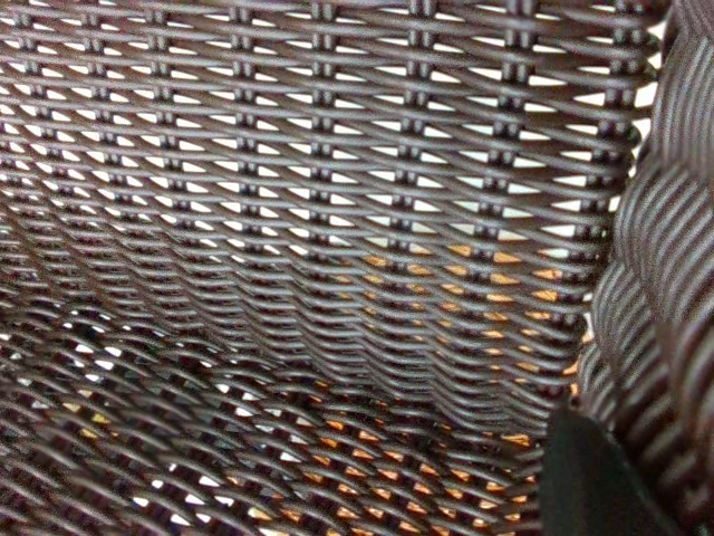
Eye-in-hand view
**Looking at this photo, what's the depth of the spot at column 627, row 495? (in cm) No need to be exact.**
10 cm

